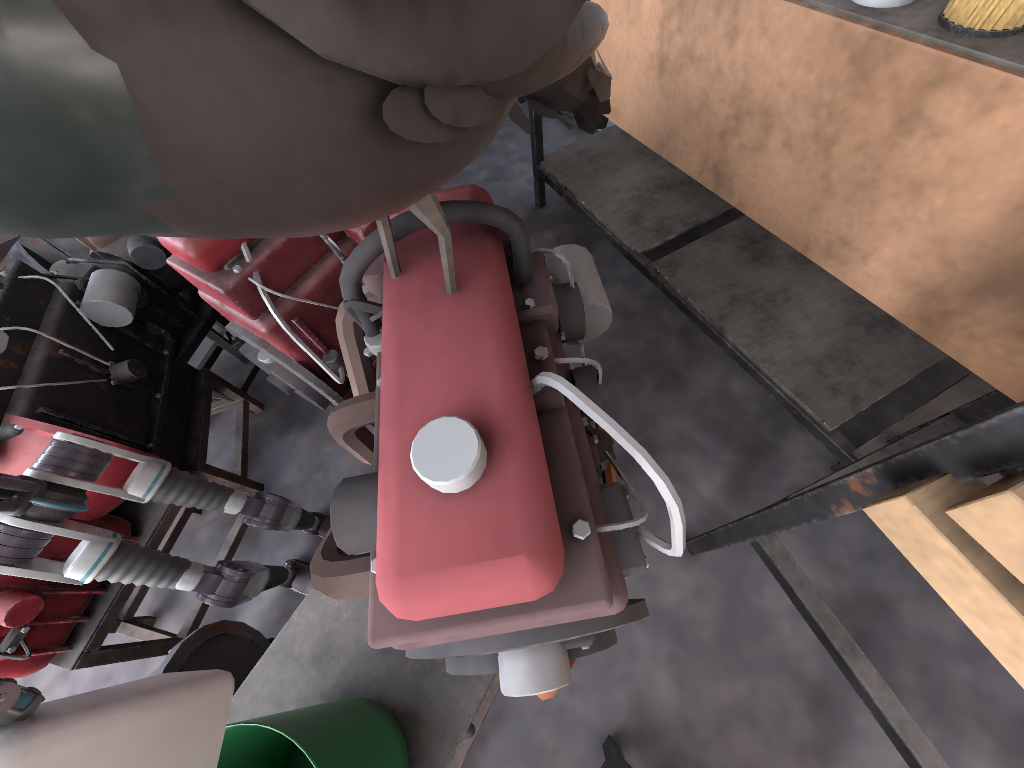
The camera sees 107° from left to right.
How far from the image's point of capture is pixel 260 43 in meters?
0.14

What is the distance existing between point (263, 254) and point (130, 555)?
76.8cm

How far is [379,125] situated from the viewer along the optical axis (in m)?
0.19

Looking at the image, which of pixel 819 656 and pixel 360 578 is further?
pixel 819 656

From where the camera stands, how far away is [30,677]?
143.4 centimetres

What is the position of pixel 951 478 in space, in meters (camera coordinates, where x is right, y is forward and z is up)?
(0.517, 0.445, -0.111)

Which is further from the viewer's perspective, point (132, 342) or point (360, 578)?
point (132, 342)

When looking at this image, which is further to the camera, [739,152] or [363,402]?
[739,152]

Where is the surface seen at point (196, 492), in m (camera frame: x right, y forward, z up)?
(-0.815, 0.977, -0.280)

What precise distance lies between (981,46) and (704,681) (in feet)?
5.25

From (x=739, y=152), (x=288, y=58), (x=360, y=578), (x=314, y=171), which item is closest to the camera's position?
(x=288, y=58)

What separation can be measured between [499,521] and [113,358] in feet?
5.28

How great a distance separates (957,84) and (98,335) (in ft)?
7.07

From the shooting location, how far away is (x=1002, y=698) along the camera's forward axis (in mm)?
1101

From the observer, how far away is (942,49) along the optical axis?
61.7cm

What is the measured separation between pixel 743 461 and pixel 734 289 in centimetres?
69.8

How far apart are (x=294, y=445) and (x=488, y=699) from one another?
132.4 cm

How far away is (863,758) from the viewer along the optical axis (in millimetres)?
1077

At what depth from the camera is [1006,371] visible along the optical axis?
2.397 ft

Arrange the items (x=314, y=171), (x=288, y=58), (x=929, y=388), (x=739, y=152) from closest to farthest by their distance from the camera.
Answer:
(x=288, y=58) < (x=314, y=171) < (x=739, y=152) < (x=929, y=388)

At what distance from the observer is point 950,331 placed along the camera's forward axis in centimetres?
77.8

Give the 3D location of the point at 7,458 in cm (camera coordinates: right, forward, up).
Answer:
(-122.7, 92.0, -18.1)

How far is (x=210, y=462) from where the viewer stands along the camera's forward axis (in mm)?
1787
